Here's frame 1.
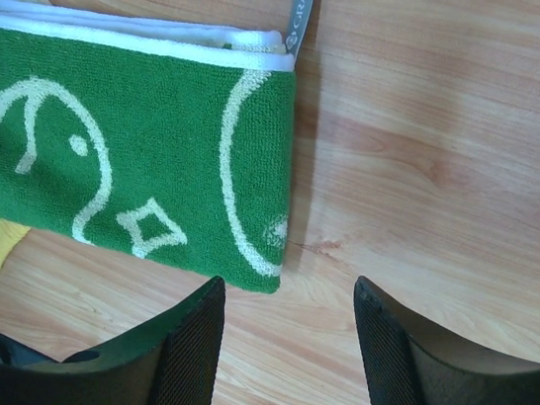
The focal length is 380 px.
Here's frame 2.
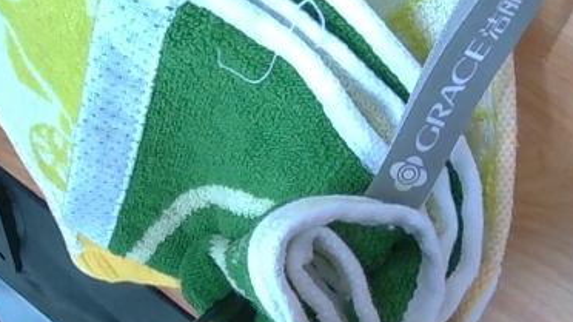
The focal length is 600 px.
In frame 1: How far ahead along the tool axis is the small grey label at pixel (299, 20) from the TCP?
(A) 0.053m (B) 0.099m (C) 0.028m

(B)

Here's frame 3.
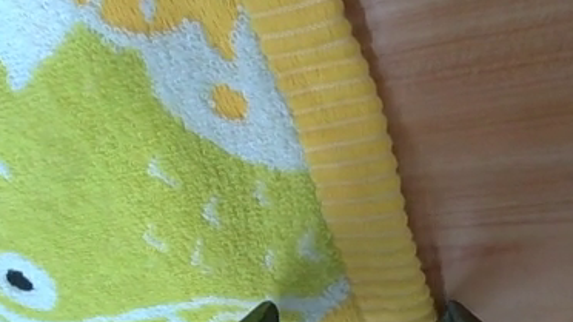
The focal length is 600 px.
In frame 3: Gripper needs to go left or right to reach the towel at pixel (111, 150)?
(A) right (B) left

(B)

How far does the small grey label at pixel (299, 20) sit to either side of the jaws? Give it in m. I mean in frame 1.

Right: 0.004m.

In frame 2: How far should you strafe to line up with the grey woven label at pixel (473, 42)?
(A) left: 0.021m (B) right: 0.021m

(B)

